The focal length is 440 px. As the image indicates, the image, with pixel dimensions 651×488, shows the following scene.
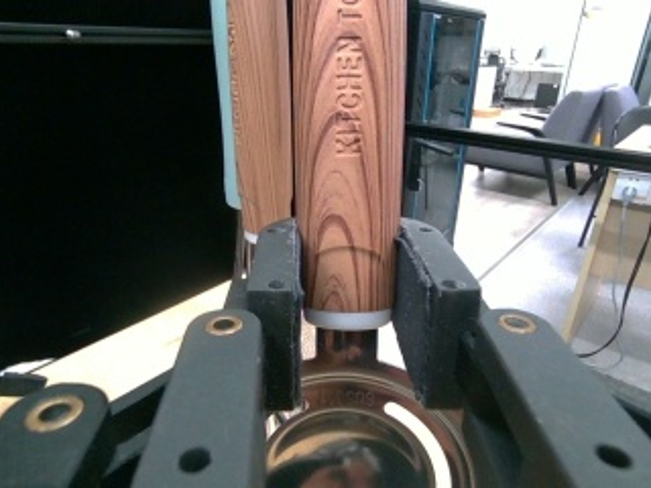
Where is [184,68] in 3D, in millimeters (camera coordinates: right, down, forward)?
(-387, -482, 1202)

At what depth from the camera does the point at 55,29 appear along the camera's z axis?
3.052 ft

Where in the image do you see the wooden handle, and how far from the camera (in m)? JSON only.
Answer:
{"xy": [350, 153], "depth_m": 0.089}

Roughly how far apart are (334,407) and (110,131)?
119.3 centimetres

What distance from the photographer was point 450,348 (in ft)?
0.252

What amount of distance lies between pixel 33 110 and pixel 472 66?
5.210 ft

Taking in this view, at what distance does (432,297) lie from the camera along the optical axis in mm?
75

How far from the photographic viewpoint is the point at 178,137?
4.107ft

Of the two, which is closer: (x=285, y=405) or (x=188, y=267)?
(x=285, y=405)

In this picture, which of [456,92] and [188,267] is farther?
[456,92]

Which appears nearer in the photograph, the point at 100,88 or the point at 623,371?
the point at 100,88

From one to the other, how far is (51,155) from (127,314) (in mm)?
502

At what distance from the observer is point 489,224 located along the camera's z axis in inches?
106.47

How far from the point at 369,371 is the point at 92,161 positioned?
3.888ft

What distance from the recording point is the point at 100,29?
100.3 cm

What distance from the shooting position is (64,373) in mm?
515

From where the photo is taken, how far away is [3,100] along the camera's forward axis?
917 mm

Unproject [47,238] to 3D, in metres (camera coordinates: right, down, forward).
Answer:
(-0.681, -0.013, 1.071)
